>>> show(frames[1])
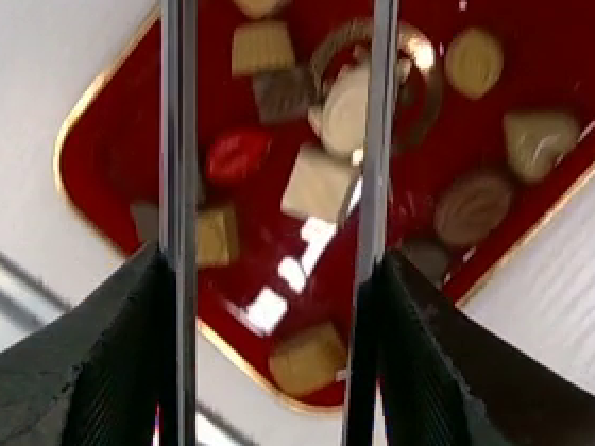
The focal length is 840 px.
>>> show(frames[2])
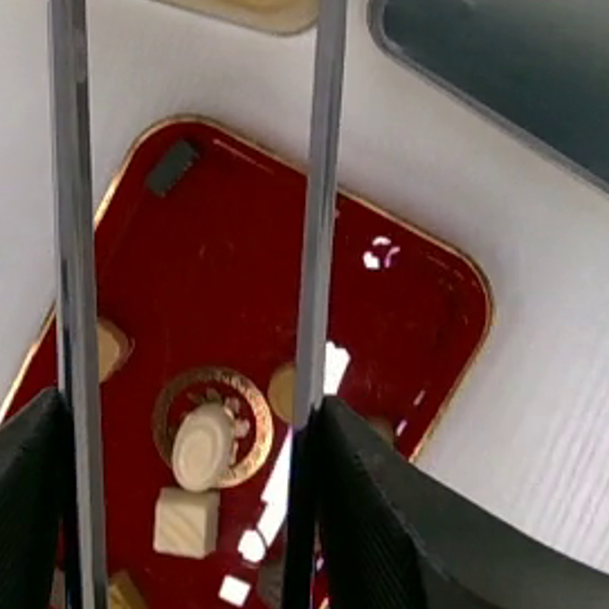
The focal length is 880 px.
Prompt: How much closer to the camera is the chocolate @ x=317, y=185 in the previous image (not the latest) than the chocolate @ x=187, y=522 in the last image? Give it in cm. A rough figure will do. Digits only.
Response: 6

